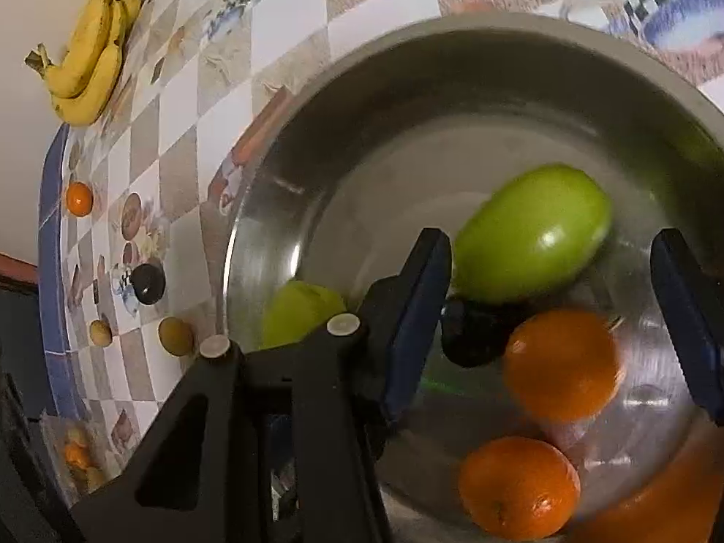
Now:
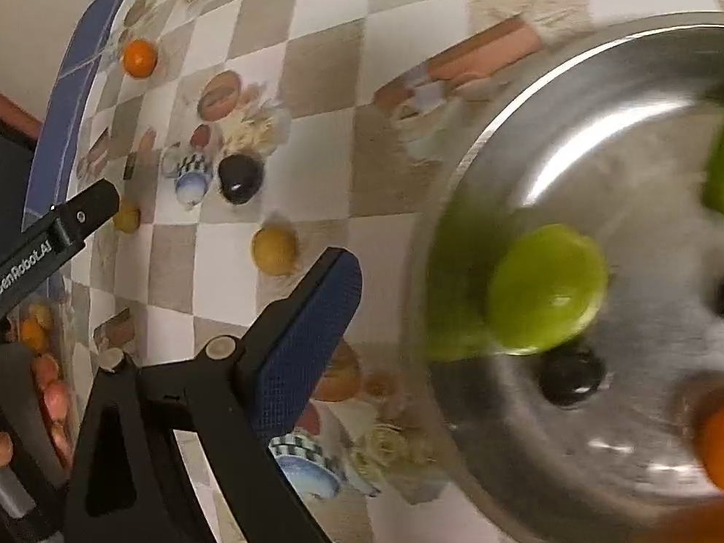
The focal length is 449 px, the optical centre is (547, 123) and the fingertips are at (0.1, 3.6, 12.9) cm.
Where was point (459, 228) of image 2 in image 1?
[245, 299]
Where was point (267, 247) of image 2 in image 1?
[168, 335]
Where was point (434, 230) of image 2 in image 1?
[224, 305]
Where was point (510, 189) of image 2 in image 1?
[279, 256]
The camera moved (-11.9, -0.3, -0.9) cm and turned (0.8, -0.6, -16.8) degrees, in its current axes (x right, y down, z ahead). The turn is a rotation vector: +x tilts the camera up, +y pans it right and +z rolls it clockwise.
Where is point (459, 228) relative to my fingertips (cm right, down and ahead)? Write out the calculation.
Match in image 1: (245, 299)
Lens distortion: too large to triangulate
Depth ≈ 17.1 cm
Right of the camera = (x − centre x) × depth ÷ focal length = (459 − 547) × 17.1 ÷ 449 = -3.4 cm
Down from the camera = (y − centre y) × depth ÷ focal length = (228 − 123) × 17.1 ÷ 449 = 4.0 cm
Offset = (right, down, depth) − fingertips = (-3.4, 4.0, 17.1) − (0.1, 3.6, 12.9) = (-3.5, 0.4, 4.2) cm
Would the fingertips close on that exact spot? no
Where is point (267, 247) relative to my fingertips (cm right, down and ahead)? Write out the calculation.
Match in image 1: (168, 335)
Lens distortion: too large to triangulate
Depth ≈ 18.6 cm
Right of the camera ≈ -13.9 cm
Down from the camera ≈ 6.2 cm
Offset = (right, down, depth) − fingertips = (-13.9, 6.2, 18.6) − (0.1, 3.6, 12.9) = (-14.0, 2.6, 5.7) cm
Would the fingertips close on that exact spot? no
